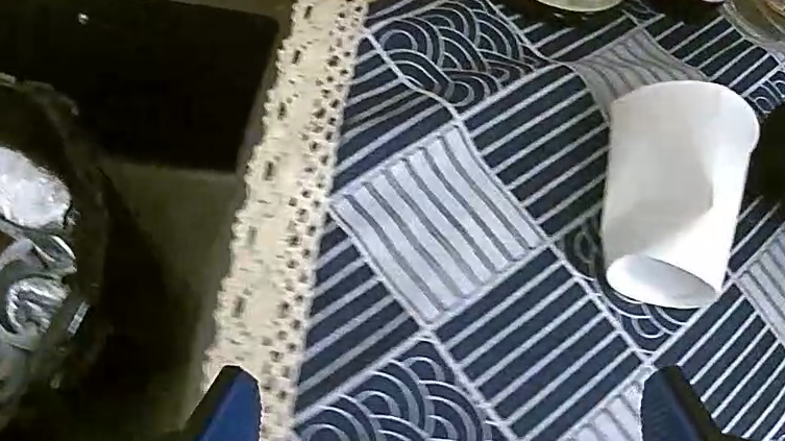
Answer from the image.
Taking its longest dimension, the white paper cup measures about 10.5 centimeters.
